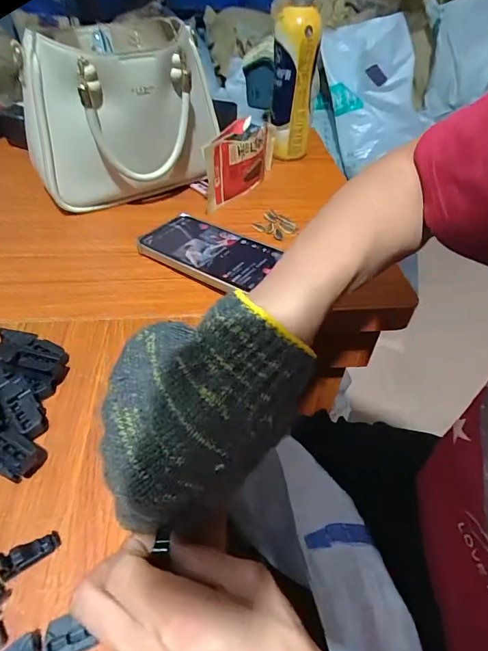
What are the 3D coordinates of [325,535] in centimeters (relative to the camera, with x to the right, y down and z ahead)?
(6.1, 15.8, 29.3)

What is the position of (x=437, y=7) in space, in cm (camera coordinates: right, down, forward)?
(86.8, -142.7, 175.0)

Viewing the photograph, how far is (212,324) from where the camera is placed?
19.3 centimetres

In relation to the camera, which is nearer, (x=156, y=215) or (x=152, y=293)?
(x=152, y=293)

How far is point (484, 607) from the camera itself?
26.6 cm

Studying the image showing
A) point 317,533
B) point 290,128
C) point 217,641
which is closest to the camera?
point 217,641

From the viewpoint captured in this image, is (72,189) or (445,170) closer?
(445,170)

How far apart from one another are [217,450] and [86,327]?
0.23 meters

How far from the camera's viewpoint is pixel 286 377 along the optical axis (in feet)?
0.58

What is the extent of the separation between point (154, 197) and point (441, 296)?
529 mm

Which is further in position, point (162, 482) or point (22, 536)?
point (22, 536)

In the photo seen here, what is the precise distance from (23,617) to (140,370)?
0.14 m

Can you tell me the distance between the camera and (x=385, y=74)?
148.3 cm

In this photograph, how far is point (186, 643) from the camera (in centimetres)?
14.9

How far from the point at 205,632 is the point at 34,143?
46.8 centimetres

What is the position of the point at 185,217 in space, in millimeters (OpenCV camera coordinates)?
(-68, -126, 453)

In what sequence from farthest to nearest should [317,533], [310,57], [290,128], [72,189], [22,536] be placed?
[290,128] → [310,57] → [72,189] → [317,533] → [22,536]

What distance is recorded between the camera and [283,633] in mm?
164

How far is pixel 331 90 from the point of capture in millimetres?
1579

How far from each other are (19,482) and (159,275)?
0.22 metres

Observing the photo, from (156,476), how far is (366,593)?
198 millimetres

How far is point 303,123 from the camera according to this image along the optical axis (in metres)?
0.58

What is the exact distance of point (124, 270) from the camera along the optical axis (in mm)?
406
